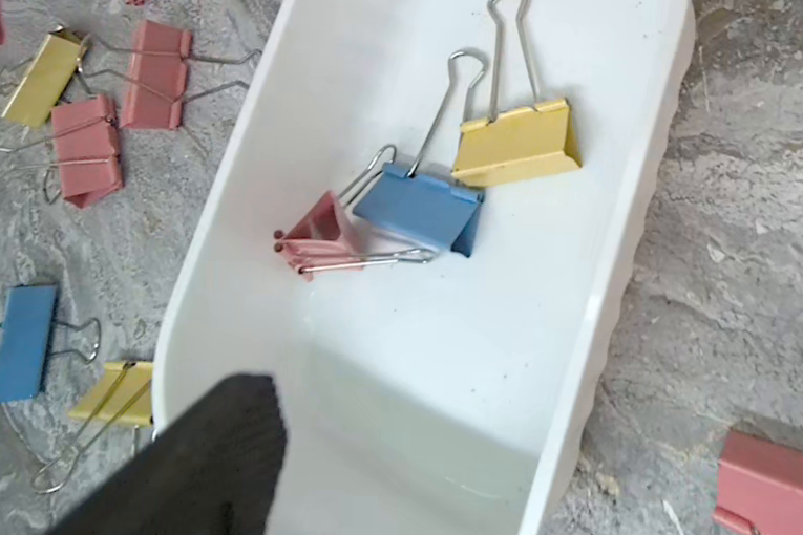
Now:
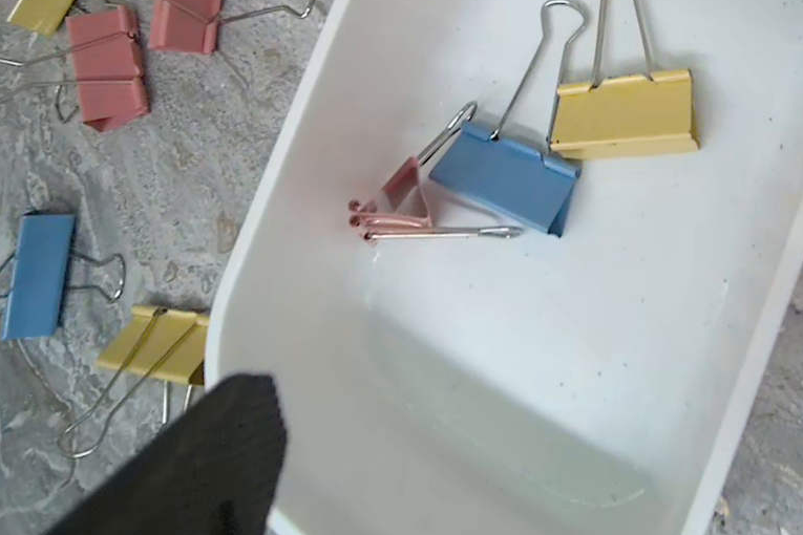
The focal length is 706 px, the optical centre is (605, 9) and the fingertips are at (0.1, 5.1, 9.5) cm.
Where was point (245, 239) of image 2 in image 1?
[185, 275]
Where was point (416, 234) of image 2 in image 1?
[343, 264]
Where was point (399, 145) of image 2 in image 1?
[330, 189]
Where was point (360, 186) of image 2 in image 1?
[286, 220]
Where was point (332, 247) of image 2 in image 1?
[272, 282]
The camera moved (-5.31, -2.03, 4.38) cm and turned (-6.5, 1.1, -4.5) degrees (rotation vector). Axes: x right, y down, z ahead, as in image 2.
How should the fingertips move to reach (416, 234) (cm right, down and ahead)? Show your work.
Same point in image 1: (343, 264)
Lens distortion: small
Corrected for the turn = (343, 264) rotated by (6.5, -1.1, 4.5) degrees = (320, 157)
Disparity in x = 320 - 416 = -96 px
Pixels from centre = 320 - 605 = -285 px
Depth = (focal length * move right - pixels from centre * move ahead) / disparity = (706 * (-5.31) - (-285) * 4.38) / (-96) = (-3748.86 - (-1248.3)) / (-96) = -2500.56 / (-96) = 26.0 cm
Right of the camera ~ -7.0 cm
Down from the camera ~ 7.8 cm
From the fingertips = (right, down, depth) - fingertips = (-7.0, 7.8, 26.0) - (0.1, 5.1, 9.5) = (-7.1, 2.7, 16.5) cm
If I closed now, would that point be between the fingertips? no
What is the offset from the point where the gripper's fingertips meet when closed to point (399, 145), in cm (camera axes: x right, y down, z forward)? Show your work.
Same point in image 1: (330, 189)
Lens distortion: small
Corrected for the turn = (330, 189) rotated by (6.5, -1.1, 4.5) degrees = (310, 85)
Disparity in x = 310 - 399 = -89 px
Pixels from centre = 310 - 605 = -295 px
Depth = (focal length * move right - pixels from centre * move ahead) / disparity = (706 * (-5.31) - (-295) * 4.38) / (-89) = (-3748.86 - (-1292.1)) / (-89) = -2456.76 / (-89) = 27.6 cm
Right of the camera ~ -8.0 cm
Down from the camera ~ 5.0 cm
From the fingertips = (right, down, depth) - fingertips = (-8.0, 5.0, 27.6) - (0.1, 5.1, 9.5) = (-8.1, -0.1, 18.1) cm
If I closed now, would that point be between the fingertips? no
